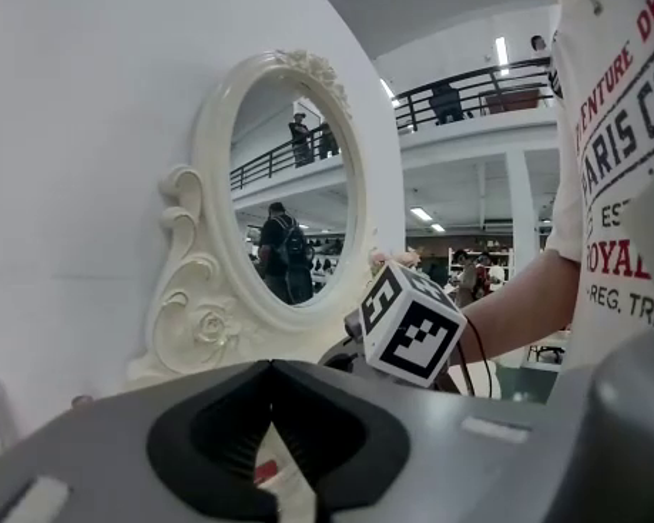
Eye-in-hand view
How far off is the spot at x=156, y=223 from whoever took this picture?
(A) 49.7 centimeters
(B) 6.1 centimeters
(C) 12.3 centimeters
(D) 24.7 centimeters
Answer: (D)
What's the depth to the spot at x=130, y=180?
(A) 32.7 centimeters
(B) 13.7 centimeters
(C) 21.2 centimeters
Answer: (C)
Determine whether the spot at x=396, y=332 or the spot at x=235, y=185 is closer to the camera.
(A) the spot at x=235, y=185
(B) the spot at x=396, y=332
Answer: (B)
